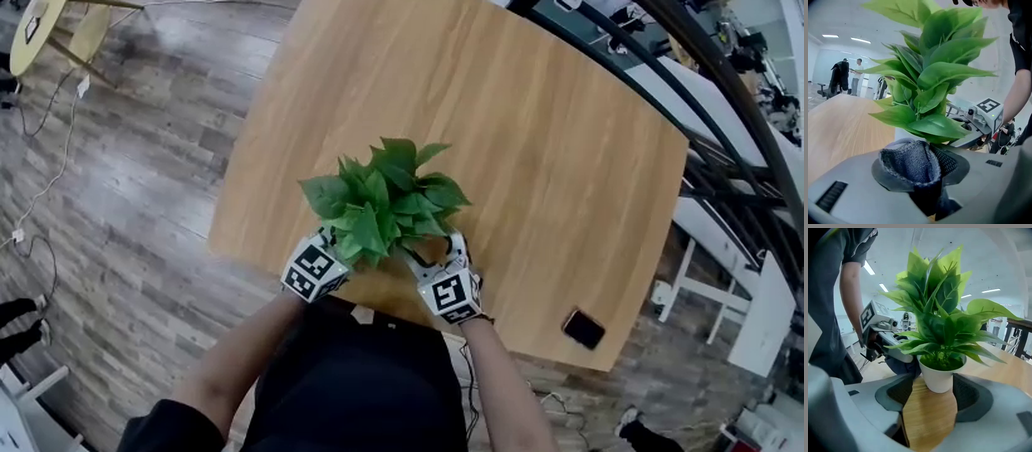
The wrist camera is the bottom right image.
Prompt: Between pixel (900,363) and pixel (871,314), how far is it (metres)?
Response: 0.145

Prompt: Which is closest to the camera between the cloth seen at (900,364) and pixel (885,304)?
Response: cloth seen at (900,364)

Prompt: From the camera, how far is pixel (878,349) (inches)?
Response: 6.9

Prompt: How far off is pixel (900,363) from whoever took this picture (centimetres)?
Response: 15.2

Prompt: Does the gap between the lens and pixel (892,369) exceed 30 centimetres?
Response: Nope.

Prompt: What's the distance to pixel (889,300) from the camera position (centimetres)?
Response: 439.2

